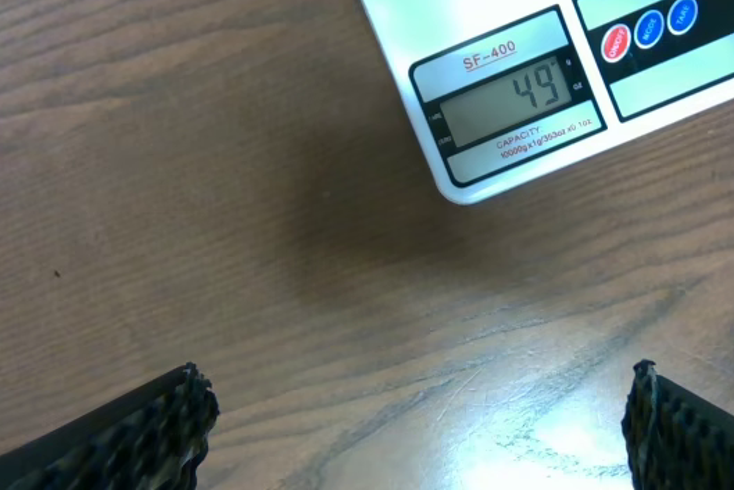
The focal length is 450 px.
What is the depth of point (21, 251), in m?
0.211
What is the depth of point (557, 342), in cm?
19.3
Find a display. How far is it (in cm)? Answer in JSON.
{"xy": [522, 95], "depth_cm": 18.4}
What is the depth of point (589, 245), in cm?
19.5
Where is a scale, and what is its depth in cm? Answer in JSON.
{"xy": [544, 74], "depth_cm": 18.4}
